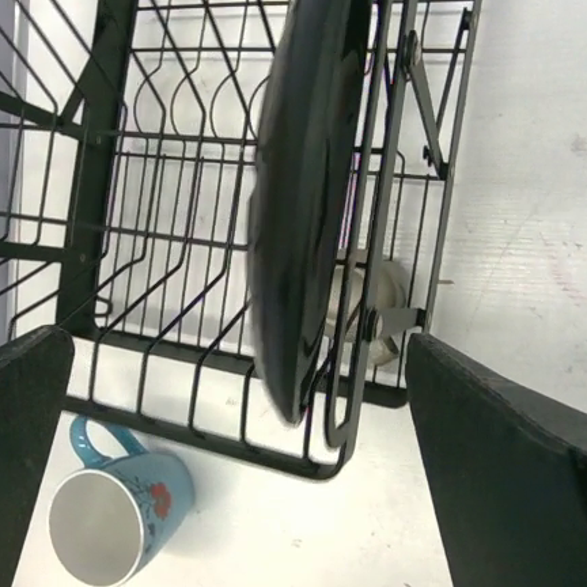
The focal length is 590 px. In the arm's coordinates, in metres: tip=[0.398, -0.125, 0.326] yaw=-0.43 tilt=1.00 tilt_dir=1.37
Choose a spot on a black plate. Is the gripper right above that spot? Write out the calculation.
Black plate: pixel (311, 105)
Spot straight below the gripper: (390, 329)
Error right in the image ~ 0.025 m, after correcting for the viewing angle (in raw pixels, the point is left of the landing spot)
Error up in the image ~ 0.052 m
Image right, in the arm's axes = (cos(yaw), sin(yaw)) = (cos(-0.43), sin(-0.43)) = (0.909, -0.417)
Image up, in the arm's axes = (-sin(yaw), cos(yaw)) = (0.417, 0.909)
Move = error right * image right + error up * image up = 0.025 * (0.909, -0.417) + 0.052 * (0.417, 0.909) = (0.044, 0.037) m
Target = tip + move = (0.398, -0.125) + (0.044, 0.037) = (0.442, -0.088) m
Length of the move = sqrt(0.044**2 + 0.037**2) = 0.057 m
Lined up (within 0.02 m)? 0.057 >= 0.02, so no
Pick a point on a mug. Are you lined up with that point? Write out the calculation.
Mug: pixel (124, 500)
Spot straight below the gripper: (390, 329)
Error right in the image ~ -0.179 m
Error up in the image ~ -0.125 m
Image right, in the arm's axes = (cos(yaw), sin(yaw)) = (cos(-0.43), sin(-0.43)) = (0.909, -0.417)
Image up, in the arm's axes = (-sin(yaw), cos(yaw)) = (0.417, 0.909)
Move = error right * image right + error up * image up = -0.179 * (0.909, -0.417) + (-0.125) * (0.417, 0.909) = (-0.215, -0.039) m
Target = tip + move = (0.398, -0.125) + (-0.215, -0.039) = (0.183, -0.164) m
Length of the move = sqrt((-0.215)**2 + (-0.039)**2) = 0.219 m
Lined up (within 0.02 m)? 0.219 >= 0.02, so no
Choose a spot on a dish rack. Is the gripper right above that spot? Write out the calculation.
Dish rack: pixel (120, 65)
Spot straight below the gripper: (390, 329)
Error right in the image ~ -0.219 m
Error up in the image ~ 0.219 m
Image right, in the arm's axes = (cos(yaw), sin(yaw)) = (cos(-0.43), sin(-0.43)) = (0.909, -0.417)
Image up, in the arm's axes = (-sin(yaw), cos(yaw)) = (0.417, 0.909)
Move = error right * image right + error up * image up = -0.219 * (0.909, -0.417) + 0.219 * (0.417, 0.909) = (-0.108, 0.290) m
Target = tip + move = (0.398, -0.125) + (-0.108, 0.290) = (0.290, 0.165) m
Length of the move = sqrt((-0.108)**2 + 0.290**2) = 0.309 m
Lined up (within 0.02 m)? 0.309 >= 0.02, so no
